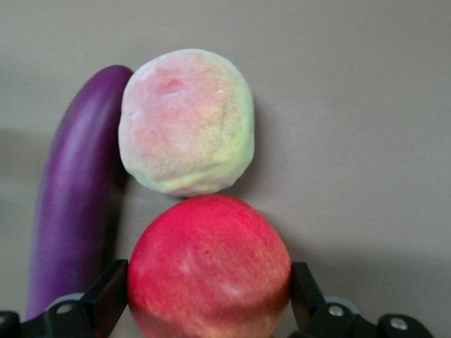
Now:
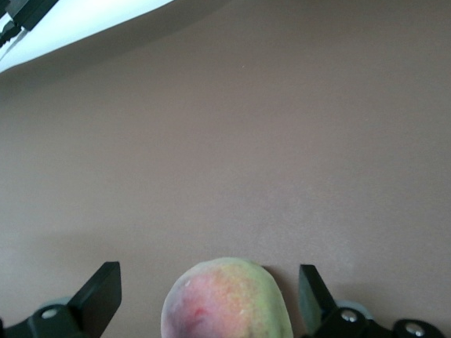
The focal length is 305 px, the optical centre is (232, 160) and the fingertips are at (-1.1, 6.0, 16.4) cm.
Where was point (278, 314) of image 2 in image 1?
[250, 111]
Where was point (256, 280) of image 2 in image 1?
[237, 74]
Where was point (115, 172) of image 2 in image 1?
out of view
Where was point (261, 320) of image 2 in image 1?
[236, 106]
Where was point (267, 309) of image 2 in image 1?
[243, 100]
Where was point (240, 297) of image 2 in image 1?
[220, 79]
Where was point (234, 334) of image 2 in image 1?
[208, 107]
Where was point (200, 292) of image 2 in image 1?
[177, 65]
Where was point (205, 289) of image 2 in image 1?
[183, 64]
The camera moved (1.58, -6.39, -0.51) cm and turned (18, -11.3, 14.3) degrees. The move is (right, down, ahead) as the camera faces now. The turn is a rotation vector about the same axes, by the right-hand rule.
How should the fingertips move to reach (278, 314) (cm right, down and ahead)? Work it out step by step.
In image 1: (250, 111)
Lens distortion: small
Without the rotation = (250, 111) rotated by (-18, 11.3, -14.3) degrees = (311, 196)
Shift in y = 196 - 314 = -118 px
Pixels from centre = 196 - 160 = 36 px
Depth = (focal length * move down - pixels from centre * move ahead) / shift = (305 * (-6.39) - 36 * (-0.51)) / (-118) = (-1948.95 - (-18.36)) / (-118) = -1930.59 / (-118) = 16.4 cm
Right of the camera = (x - centre x) * depth / focal length = (278 - 232) * 16.4 / 305 = 2.5 cm
Down from the camera = (y - centre y) * depth / focal length = (314 - 160) * 16.4 / 305 = 8.3 cm
From the fingertips = (right, down, depth) - fingertips = (2.5, 8.3, 16.4) - (-1.1, 6.0, 16.4) = (3.6, 2.3, 0.0) cm
Between the fingers? no
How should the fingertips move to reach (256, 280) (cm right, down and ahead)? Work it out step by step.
In image 1: (237, 74)
Lens distortion: small
Without the rotation = (237, 74) rotated by (-18, 11.3, -14.3) degrees = (287, 165)
Shift in y = 165 - 280 = -115 px
Pixels from centre = 165 - 160 = 5 px
Depth = (focal length * move down - pixels from centre * move ahead) / shift = (305 * (-6.39) - 5 * (-0.51)) / (-115) = (-1948.95 - (-2.55)) / (-115) = -1946.4 / (-115) = 16.9 cm
Right of the camera = (x - centre x) * depth / focal length = (256 - 232) * 16.9 / 305 = 1.3 cm
Down from the camera = (y - centre y) * depth / focal length = (280 - 160) * 16.9 / 305 = 6.6 cm
From the fingertips = (right, down, depth) - fingertips = (1.3, 6.6, 16.9) - (-1.1, 6.0, 16.4) = (2.4, 0.6, 0.5) cm
Between the fingers? maybe
